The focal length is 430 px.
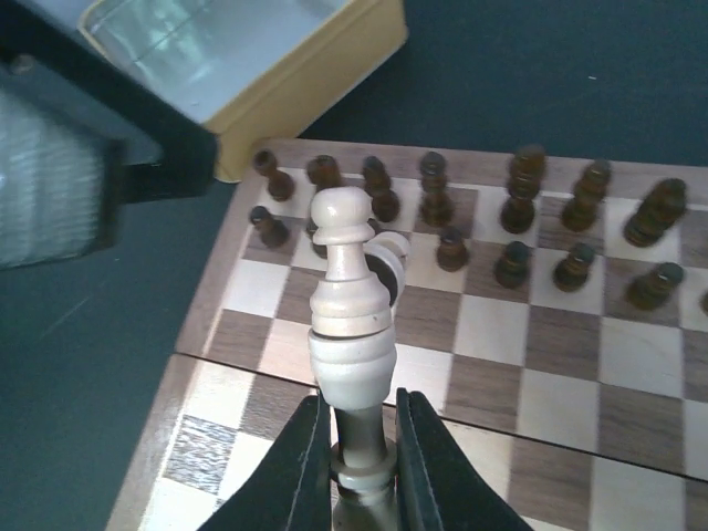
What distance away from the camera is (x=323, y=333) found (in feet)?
0.269

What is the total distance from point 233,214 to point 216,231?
34 millimetres

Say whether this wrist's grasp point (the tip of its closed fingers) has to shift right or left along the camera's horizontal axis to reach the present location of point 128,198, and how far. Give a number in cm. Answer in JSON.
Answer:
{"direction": "left", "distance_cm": 6.1}

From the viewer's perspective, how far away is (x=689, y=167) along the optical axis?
0.210 m

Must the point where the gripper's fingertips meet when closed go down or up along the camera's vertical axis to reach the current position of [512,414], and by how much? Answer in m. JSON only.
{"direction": "down", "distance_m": 0.030}

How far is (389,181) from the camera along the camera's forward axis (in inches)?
8.36

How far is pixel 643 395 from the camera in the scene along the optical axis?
0.176 meters

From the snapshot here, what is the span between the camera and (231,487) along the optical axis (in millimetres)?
197

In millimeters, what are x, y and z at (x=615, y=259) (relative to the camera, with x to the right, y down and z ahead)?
(124, -3, 200)

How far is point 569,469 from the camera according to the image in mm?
171

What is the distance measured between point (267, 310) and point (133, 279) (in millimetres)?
118

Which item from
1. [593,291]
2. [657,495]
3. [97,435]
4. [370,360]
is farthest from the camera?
[97,435]

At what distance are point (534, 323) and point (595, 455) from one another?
5.7 centimetres

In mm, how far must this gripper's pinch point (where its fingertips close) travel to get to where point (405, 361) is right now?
110

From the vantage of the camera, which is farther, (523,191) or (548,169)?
(548,169)

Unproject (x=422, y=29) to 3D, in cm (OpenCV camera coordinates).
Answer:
(5.4, -17.7, 32.0)

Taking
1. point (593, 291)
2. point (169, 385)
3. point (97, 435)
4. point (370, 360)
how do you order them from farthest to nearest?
point (97, 435) > point (169, 385) > point (593, 291) > point (370, 360)

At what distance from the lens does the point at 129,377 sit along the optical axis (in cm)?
25.7

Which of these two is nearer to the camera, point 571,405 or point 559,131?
point 571,405

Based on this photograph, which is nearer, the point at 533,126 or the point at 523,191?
the point at 523,191

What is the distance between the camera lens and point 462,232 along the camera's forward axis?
22.2cm

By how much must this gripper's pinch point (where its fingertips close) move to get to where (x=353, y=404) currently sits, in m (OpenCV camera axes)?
(-0.002, -0.007, -0.014)

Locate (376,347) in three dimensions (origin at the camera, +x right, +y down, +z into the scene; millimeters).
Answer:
(5, 15, 80)

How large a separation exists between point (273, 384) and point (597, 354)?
14.8 cm

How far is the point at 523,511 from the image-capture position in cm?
16.9

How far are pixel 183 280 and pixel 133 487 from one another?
0.120 m

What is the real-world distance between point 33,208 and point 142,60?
1.270 feet
